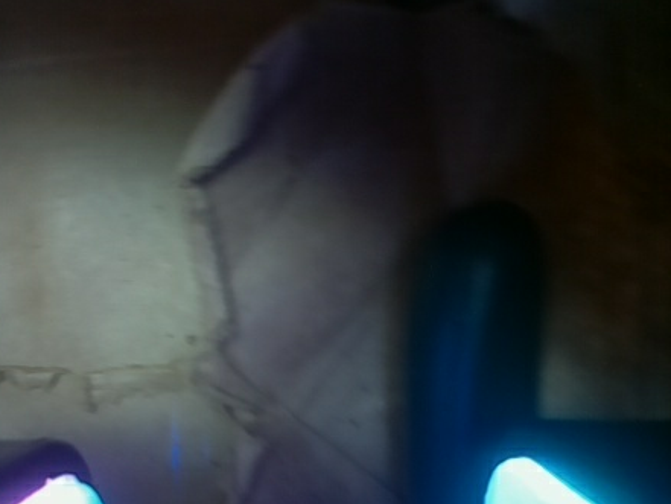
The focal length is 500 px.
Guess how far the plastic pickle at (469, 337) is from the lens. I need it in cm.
Roughly 9.7 cm.
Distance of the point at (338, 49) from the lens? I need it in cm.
The camera is 10.2 cm from the point at (338, 49).
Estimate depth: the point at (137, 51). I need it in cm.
It's 9.8 cm away.
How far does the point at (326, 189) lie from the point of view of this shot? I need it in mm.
98 mm from the camera.
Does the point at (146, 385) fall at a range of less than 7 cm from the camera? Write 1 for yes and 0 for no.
0
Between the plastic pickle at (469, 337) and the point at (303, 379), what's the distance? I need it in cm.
3.2 cm
